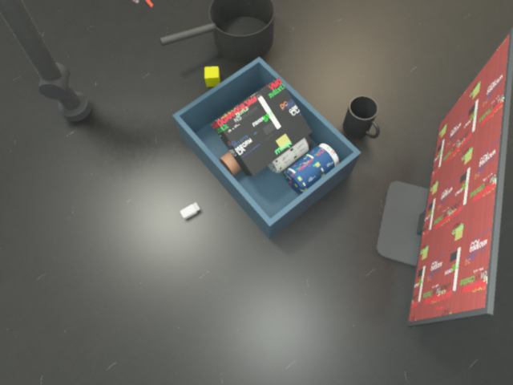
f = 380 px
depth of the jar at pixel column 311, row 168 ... 98.9 centimeters
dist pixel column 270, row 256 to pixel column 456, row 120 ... 55.1 centimeters
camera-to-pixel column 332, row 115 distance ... 114.3 centimeters
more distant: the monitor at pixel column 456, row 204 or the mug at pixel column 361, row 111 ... The mug
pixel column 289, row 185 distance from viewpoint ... 104.9 centimeters
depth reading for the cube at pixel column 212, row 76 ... 115.8 centimeters
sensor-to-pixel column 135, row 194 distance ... 106.4 centimeters
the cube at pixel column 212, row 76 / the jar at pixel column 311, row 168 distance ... 43.3 centimeters
